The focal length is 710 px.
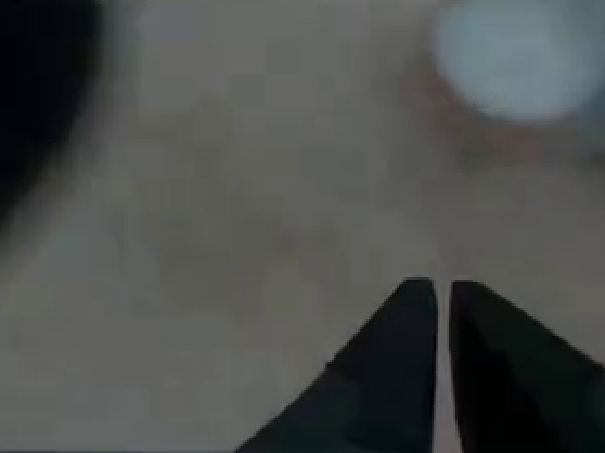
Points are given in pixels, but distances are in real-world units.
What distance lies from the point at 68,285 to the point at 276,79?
109 mm

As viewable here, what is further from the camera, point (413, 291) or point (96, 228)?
point (96, 228)

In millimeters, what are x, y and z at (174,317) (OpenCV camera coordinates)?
(-44, 31, 251)

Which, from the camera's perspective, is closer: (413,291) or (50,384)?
(413,291)

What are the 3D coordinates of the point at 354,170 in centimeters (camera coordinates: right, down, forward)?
(2.0, -2.1, 26.5)

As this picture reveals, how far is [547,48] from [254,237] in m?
0.126

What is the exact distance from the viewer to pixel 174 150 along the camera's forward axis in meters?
0.271

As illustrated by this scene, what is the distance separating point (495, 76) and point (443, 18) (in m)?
0.031

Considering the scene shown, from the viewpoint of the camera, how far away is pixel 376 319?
0.089 m

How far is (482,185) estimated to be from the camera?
260 millimetres

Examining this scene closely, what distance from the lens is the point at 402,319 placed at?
0.290ft

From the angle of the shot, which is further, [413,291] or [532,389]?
[413,291]

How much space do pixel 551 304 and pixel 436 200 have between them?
0.183 feet

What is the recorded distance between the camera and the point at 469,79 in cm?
23.9

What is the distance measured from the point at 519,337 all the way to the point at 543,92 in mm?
178

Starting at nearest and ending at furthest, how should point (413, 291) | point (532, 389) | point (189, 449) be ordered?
point (532, 389) < point (413, 291) < point (189, 449)

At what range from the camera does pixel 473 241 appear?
0.834 feet

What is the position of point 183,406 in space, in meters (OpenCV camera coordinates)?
(-0.039, 0.060, 0.242)

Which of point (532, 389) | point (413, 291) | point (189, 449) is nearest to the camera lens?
point (532, 389)

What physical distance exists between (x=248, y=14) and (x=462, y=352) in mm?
228

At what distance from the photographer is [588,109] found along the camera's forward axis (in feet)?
0.796

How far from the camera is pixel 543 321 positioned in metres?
0.244

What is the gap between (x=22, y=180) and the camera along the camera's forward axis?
0.114 m
